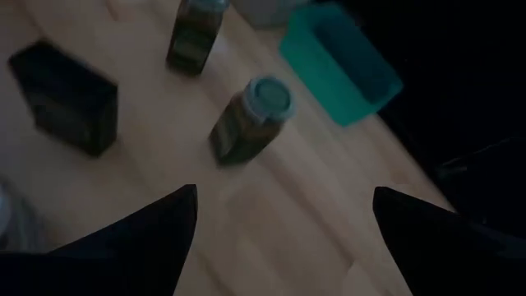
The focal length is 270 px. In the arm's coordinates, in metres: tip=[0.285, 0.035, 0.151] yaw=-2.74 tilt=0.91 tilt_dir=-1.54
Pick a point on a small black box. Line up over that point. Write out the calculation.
Small black box: at (70, 95)
Where the gripper would land: (198, 243)
Gap right in the picture ~ -0.111 m
Gap up in the picture ~ 0.076 m
Picture right, in the arm's axes = (cos(yaw), sin(yaw)) = (cos(-2.74), sin(-2.74)) = (-0.920, -0.391)
Picture up, in the arm's axes = (-sin(yaw), cos(yaw)) = (0.391, -0.920)
Move = gap right * picture right + gap up * picture up = -0.111 * (-0.920, -0.391) + 0.076 * (0.391, -0.920) = (0.132, -0.027) m
Target = tip + move = (0.285, 0.035) + (0.132, -0.027) = (0.417, 0.008) m
Length of the move = sqrt(0.132**2 + (-0.027)**2) = 0.135 m
Lined up already (within 0.02 m)? 0.135 >= 0.02, so no
